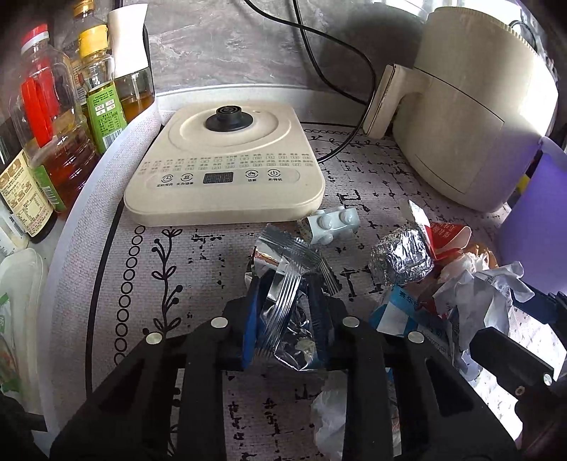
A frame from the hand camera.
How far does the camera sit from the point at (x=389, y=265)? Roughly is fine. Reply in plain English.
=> 12 cm.
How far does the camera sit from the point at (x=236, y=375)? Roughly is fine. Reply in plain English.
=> 10 cm.
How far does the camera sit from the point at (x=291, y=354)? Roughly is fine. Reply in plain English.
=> 10 cm.
